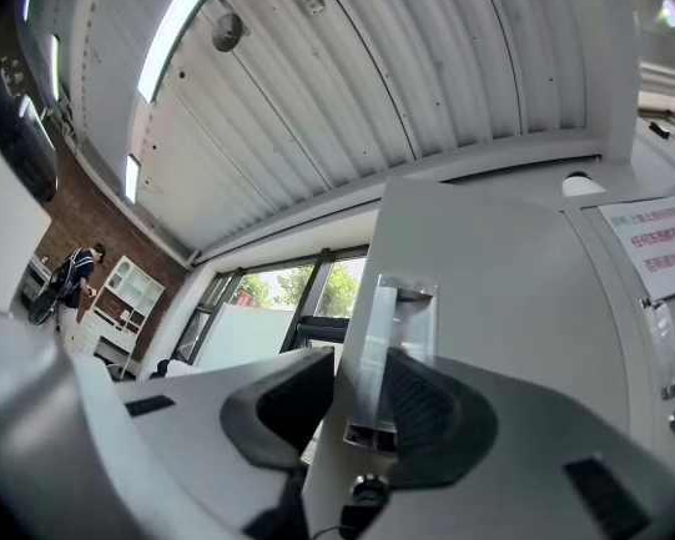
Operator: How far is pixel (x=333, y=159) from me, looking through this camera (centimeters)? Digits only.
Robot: 128.9
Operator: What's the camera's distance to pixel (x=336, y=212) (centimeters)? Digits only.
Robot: 145.0
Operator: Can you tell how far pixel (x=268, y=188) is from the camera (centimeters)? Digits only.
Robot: 170.3
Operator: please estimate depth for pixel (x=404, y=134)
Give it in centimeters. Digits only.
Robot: 97.6
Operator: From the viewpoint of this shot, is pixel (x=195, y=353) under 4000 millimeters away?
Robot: Yep
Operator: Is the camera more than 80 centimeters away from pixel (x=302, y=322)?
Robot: Yep
